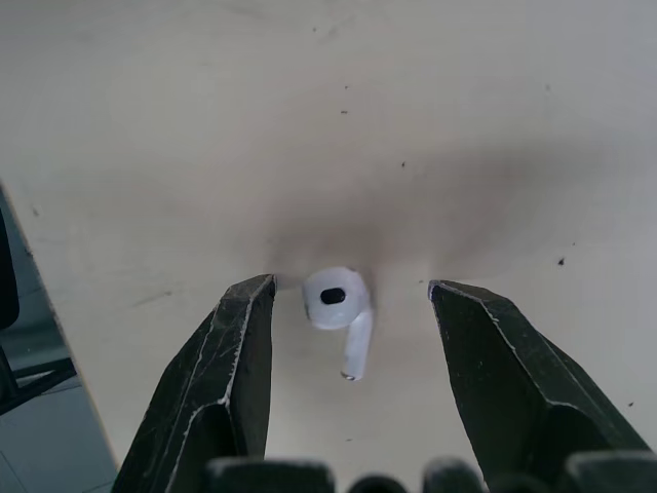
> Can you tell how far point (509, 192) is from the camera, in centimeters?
Approx. 10.0 centimeters
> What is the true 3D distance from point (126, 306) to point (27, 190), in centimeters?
Approx. 3.5 centimeters
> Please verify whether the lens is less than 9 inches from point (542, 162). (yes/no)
Yes
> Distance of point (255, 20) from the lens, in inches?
Approx. 3.4 inches
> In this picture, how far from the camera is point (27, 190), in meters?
Approx. 0.092 meters
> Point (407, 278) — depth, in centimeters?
Approx. 10.4 centimeters
